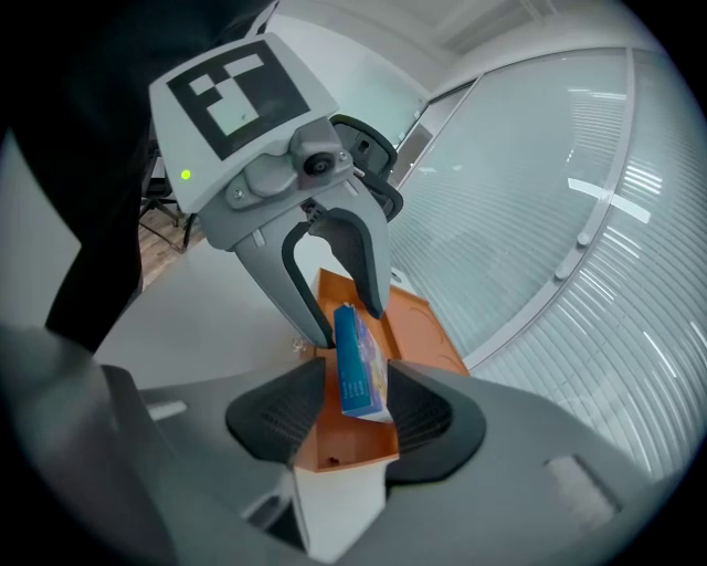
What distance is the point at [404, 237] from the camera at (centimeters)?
The point at [404, 237] sits about 85.5 cm away.

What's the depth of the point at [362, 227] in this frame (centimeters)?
Estimated at 11.5 cm.

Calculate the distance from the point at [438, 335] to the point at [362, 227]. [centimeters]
About 27.7 cm, straight-line.

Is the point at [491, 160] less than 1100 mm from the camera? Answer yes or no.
Yes

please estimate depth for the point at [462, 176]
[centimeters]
Maybe 61.5 cm.

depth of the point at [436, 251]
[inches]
Roughly 25.1 in from the viewpoint.

